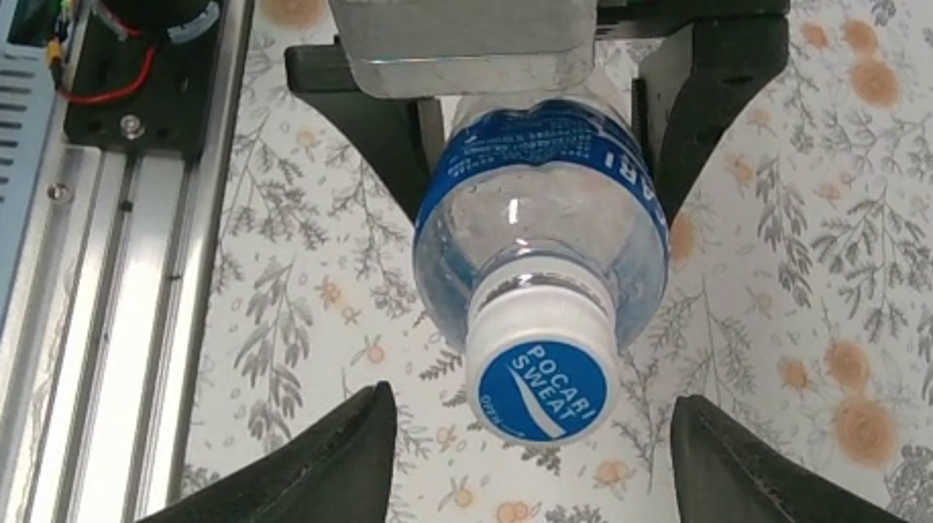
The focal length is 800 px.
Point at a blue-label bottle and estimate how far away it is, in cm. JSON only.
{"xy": [538, 220], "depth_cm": 17.7}
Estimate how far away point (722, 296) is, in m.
0.490
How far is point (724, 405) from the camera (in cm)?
46.6
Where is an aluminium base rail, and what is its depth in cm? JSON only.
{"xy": [49, 332], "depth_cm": 39.9}
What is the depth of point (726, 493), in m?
0.106
